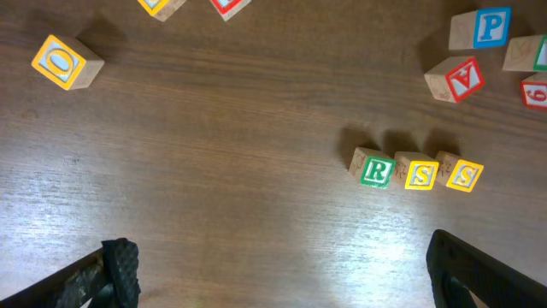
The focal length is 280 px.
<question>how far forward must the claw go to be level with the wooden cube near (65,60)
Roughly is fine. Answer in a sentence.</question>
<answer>The along-axis distance from the fingertips to the wooden cube near (65,60) works out to 6 in.</answer>
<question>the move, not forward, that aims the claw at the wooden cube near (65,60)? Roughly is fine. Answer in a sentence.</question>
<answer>You point straight at the wooden cube near (65,60) after moving 6 in left and 2 in up.</answer>
